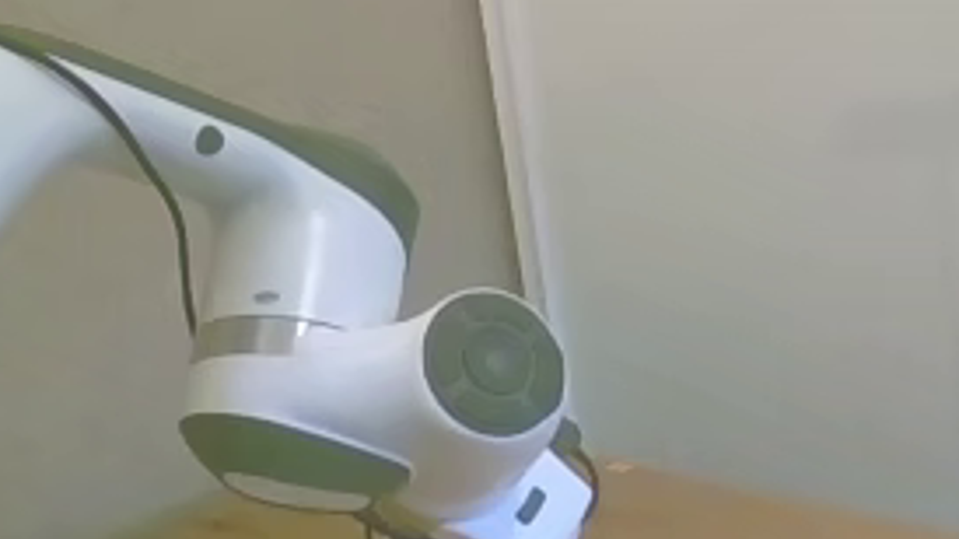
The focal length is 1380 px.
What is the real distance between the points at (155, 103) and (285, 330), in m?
0.116
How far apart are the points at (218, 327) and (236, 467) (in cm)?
6.5
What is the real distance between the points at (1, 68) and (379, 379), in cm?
20.1
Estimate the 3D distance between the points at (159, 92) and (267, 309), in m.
0.109
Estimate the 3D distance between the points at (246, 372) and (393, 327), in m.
0.069
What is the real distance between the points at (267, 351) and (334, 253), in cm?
5.8
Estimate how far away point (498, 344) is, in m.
0.622
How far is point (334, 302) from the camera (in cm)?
64.4
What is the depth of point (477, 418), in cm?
60.7
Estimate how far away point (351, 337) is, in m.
0.624
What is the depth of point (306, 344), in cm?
62.5
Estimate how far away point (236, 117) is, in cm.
63.6
